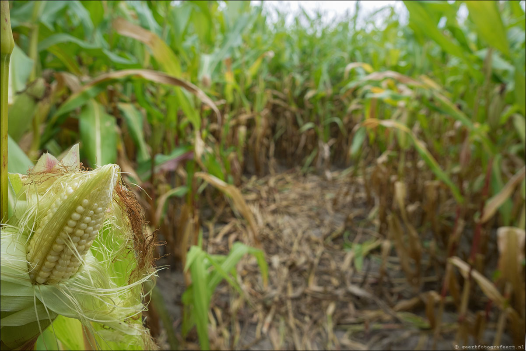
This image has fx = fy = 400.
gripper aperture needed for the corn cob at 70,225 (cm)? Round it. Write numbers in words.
five centimetres
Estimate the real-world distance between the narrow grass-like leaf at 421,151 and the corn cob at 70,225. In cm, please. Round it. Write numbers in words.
one hundred nine centimetres
